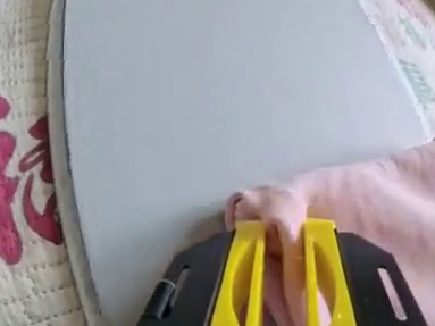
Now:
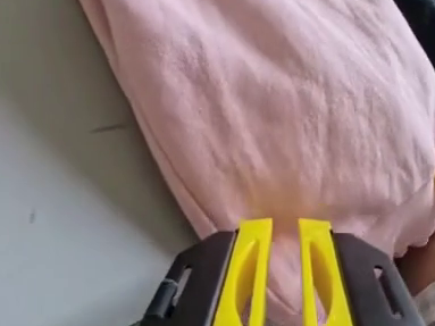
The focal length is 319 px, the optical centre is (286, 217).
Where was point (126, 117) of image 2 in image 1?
out of view
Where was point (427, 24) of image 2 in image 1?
out of view
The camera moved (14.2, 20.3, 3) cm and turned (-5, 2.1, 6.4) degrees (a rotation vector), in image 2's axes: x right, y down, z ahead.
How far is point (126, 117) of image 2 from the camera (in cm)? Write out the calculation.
In image 1: out of view, so can't triangulate
Estimated depth ~ 17.8 cm
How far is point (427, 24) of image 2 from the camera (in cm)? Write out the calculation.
In image 1: out of view, so can't triangulate
Estimated depth ~ 49.2 cm
